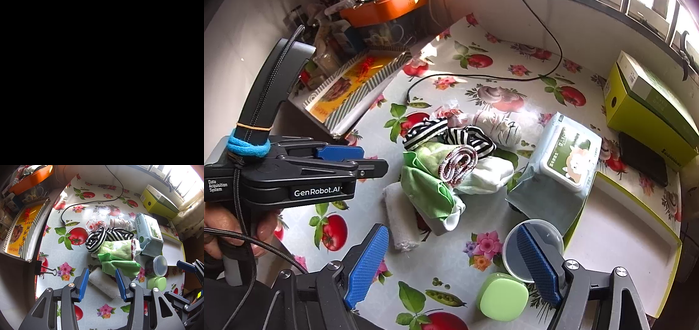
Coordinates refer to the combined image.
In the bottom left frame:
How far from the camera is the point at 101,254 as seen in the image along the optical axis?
0.584 ft

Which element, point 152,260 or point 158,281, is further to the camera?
point 152,260

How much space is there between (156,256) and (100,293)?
208 mm

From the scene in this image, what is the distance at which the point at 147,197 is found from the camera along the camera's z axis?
0.325 meters

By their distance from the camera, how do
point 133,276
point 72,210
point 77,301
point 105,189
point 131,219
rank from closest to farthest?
point 77,301 < point 133,276 < point 72,210 < point 131,219 < point 105,189

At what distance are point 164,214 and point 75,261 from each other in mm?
573

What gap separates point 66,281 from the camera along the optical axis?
20.3cm

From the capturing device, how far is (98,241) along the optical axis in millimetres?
188

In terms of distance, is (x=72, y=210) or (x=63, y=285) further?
(x=72, y=210)

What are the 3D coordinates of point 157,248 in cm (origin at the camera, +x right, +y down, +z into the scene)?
(20.1, -0.5, 23.1)

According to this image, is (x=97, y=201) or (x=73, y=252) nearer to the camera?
(x=73, y=252)

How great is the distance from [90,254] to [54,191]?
1.665ft

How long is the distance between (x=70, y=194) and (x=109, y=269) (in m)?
0.380

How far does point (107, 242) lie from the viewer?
0.706 feet

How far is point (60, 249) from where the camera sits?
9.00 inches

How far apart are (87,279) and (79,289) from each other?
3.5 cm

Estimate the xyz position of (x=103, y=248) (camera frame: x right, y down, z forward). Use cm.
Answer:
(0.5, -0.3, 19.6)

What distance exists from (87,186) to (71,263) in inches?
17.81

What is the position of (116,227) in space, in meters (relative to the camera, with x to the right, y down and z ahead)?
(0.049, -0.075, 0.246)

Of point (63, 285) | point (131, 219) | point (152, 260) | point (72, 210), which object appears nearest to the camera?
point (63, 285)

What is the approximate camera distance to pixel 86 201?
31.2 cm

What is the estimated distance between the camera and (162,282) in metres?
0.177

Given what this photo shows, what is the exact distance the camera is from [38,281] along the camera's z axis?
18.3 cm
